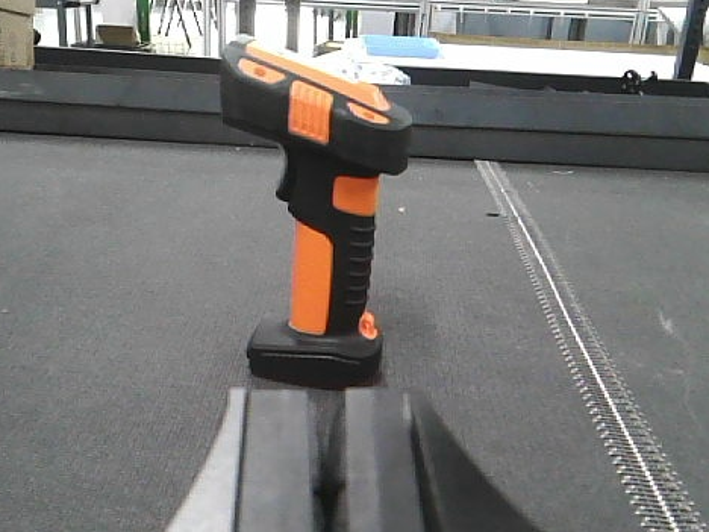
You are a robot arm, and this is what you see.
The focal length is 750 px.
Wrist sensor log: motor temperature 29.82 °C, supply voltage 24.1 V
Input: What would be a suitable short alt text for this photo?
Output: Orange and black handheld device standing on a grey surface
Input: how far away is the scanner gun at (321, 220) from the camera in this shot
[inches]
Output: 15.9
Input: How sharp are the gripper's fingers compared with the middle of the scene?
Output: The fingers in the foreground are blurry, while the middle of the scene is sharper.
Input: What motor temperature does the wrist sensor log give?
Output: 29.82 °C
Input: How far does the point at (59, 431) lie from the point of view of this shot in inches?
Output: 14.6
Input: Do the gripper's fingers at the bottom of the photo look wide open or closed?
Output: Closed, or nearly closed
